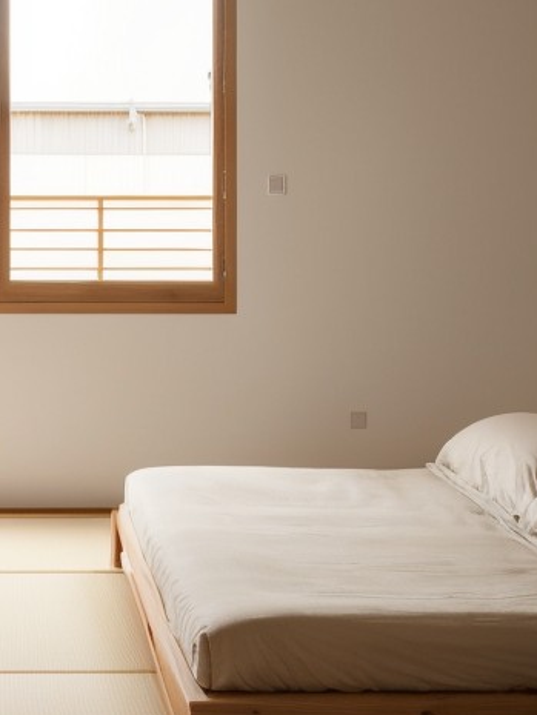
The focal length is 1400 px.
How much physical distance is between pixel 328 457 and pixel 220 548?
2.06m

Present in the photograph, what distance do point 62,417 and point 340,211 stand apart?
53.7 inches

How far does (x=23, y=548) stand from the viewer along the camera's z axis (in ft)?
16.2

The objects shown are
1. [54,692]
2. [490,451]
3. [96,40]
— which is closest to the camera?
[54,692]

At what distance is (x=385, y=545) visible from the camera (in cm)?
373

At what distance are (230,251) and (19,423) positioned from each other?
3.50 ft

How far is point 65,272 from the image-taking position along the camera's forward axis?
18.3 ft

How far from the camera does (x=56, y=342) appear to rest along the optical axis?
5484mm

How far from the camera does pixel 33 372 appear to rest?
5.49m

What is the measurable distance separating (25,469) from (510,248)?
2105 millimetres

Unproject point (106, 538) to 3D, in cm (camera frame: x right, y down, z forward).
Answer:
(-58, 64, 509)

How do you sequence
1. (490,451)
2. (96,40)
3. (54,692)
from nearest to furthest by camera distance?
(54,692)
(490,451)
(96,40)

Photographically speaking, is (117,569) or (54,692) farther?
(117,569)

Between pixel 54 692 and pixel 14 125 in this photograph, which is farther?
pixel 14 125

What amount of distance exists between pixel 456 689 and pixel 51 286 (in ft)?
9.38

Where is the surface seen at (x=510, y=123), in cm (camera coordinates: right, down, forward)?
(96, -93, 555)

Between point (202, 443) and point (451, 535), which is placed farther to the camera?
point (202, 443)

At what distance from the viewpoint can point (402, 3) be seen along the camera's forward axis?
215 inches

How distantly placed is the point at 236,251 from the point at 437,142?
3.00ft

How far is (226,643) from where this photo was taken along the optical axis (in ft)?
9.93

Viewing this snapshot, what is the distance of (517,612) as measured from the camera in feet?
10.4

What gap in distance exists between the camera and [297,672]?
305 cm

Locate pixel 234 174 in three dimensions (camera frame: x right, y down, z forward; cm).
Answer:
(-13, -72, 548)
